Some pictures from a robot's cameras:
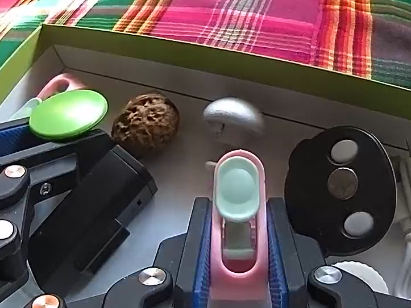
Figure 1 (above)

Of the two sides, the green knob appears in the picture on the left.
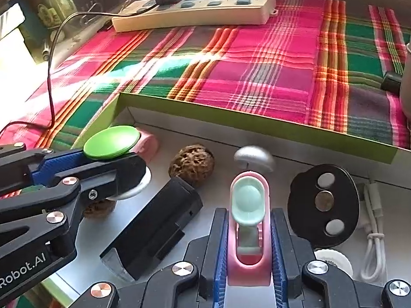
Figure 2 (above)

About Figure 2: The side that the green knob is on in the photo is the left.
